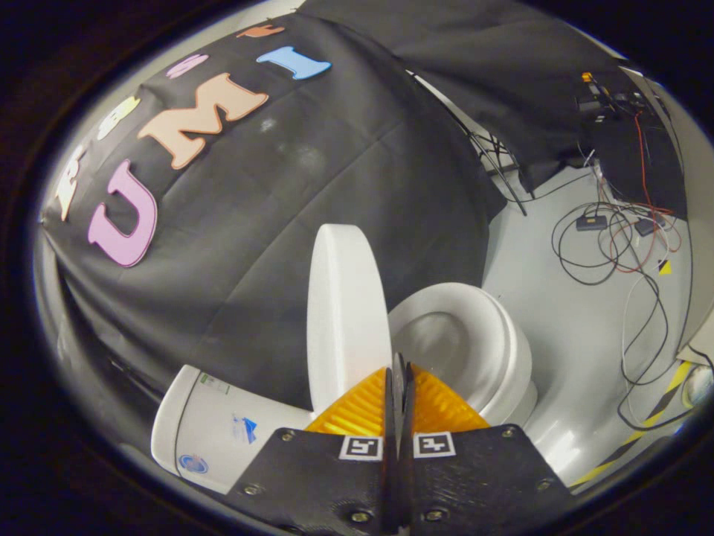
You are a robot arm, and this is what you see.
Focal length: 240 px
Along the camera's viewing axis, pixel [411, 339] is 0.42 m out.
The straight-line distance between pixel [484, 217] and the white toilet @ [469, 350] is 0.79 m.
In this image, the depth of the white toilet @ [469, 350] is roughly 0.28 m.
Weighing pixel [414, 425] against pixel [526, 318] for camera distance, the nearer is pixel [414, 425].
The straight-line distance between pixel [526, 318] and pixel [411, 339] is 0.50 m.
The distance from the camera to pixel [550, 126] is 0.64 m.
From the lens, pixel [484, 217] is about 0.88 m away.
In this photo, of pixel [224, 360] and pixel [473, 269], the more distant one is pixel [473, 269].
